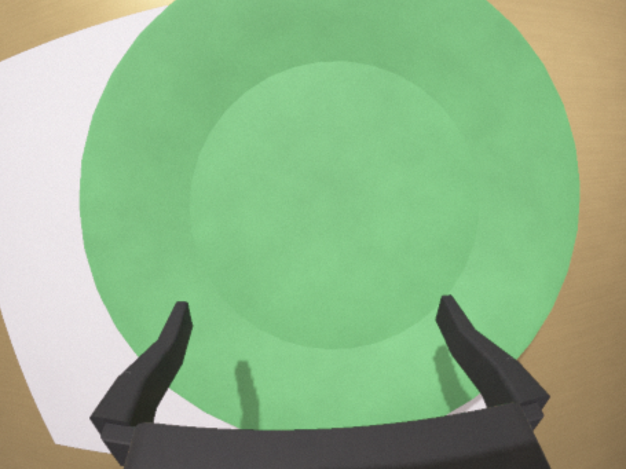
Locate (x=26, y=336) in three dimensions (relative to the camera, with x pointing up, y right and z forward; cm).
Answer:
(-7.0, -18.4, 19.3)

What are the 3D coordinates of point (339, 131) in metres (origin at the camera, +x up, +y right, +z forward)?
(0.046, 0.012, 0.166)

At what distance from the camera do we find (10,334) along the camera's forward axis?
0.634 feet

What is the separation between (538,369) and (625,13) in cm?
23.4

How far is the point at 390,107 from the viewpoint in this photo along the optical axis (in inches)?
6.47

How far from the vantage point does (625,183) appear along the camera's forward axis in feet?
0.584

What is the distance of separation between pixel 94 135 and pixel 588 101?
0.259 m

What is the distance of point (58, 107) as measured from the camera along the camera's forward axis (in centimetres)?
16.4

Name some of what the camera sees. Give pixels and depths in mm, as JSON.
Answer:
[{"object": "plate", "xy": [328, 187], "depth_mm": 172}]

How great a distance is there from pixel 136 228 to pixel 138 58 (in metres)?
0.079

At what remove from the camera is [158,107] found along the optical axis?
155 millimetres

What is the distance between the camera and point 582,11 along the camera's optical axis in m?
0.156

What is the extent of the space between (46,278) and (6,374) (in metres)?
0.104

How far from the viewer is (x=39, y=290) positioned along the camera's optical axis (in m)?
0.186

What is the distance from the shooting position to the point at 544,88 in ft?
0.483
